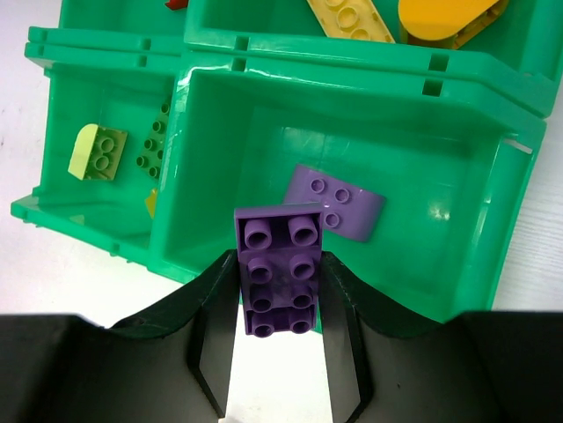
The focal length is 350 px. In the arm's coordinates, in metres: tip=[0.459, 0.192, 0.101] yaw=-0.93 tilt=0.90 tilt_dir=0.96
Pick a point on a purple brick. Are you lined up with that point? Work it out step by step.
Purple brick: at (280, 269)
Where the gripper would land, going straight down: (278, 258)
Gap right in the picture ~ 0.008 m
Gap up in the picture ~ -0.001 m
Picture right, in the arm's axes = (cos(yaw), sin(yaw)) = (cos(-0.93), sin(-0.93)) = (0.598, -0.802)
Picture up, in the arm's axes = (-sin(yaw), cos(yaw)) = (0.802, 0.598)
Move = gap right * picture right + gap up * picture up = 0.008 * (0.598, -0.802) + (-0.001) * (0.802, 0.598) = (0.004, -0.007) m
New position = tip + move = (0.459, 0.192) + (0.004, -0.007) = (0.463, 0.185) m
Distance to move = sqrt(0.004**2 + (-0.007)**2) = 0.008 m
Lined up (within 0.02 m)? 0.008 < 0.02, so yes
